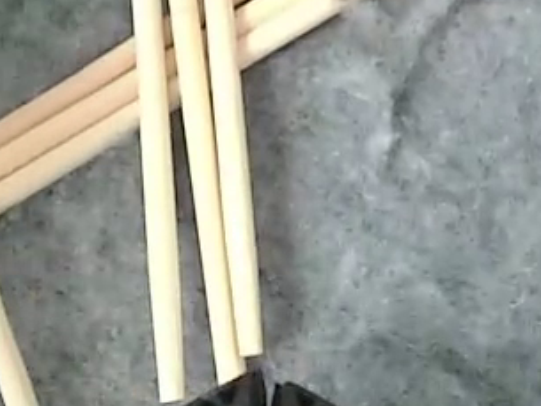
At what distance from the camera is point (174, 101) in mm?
166

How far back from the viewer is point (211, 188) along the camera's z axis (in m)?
0.157

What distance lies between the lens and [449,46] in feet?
0.538

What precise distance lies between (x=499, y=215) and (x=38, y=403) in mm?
98

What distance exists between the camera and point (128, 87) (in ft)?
0.550

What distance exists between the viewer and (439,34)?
0.541 feet

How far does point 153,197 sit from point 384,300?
4.9cm

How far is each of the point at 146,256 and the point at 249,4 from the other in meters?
0.056

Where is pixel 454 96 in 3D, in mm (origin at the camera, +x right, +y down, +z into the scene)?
(37, -21, 162)

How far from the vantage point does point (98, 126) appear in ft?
0.546

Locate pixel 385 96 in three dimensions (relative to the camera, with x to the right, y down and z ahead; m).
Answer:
(0.023, -0.021, 0.163)

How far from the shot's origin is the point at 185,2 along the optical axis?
168 mm

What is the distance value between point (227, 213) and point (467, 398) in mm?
58

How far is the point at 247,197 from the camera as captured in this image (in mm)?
157

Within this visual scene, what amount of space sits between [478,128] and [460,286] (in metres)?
0.032

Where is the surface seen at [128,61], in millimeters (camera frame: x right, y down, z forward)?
(-29, -29, 169)

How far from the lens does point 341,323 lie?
15.5cm
